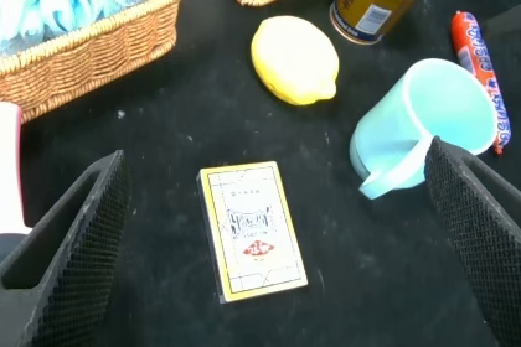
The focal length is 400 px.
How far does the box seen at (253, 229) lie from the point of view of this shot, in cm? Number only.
29
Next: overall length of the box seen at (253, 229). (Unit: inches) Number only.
4
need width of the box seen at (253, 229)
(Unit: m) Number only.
0.06
